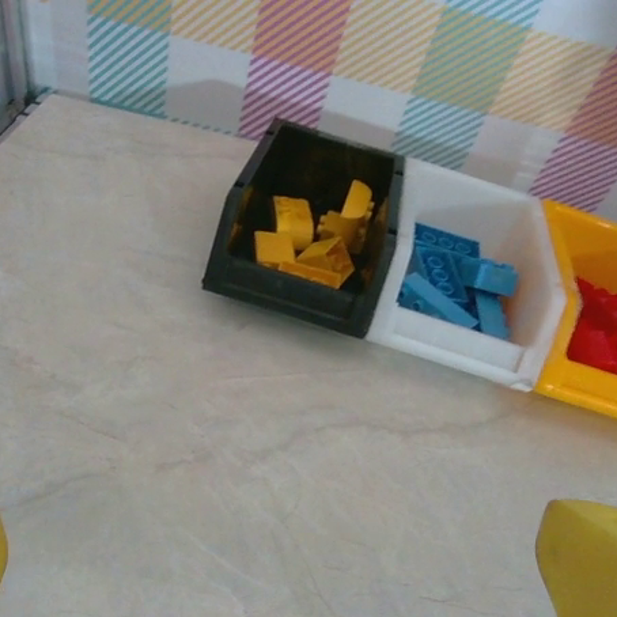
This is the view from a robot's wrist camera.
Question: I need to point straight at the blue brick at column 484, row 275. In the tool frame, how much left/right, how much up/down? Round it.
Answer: right by 7 inches / down by 3 inches

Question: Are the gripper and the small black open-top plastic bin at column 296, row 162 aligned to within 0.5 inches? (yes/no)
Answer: no

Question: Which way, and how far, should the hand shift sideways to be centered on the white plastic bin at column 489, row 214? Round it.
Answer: right by 8 inches

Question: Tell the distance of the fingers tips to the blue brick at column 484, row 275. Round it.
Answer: 15 inches

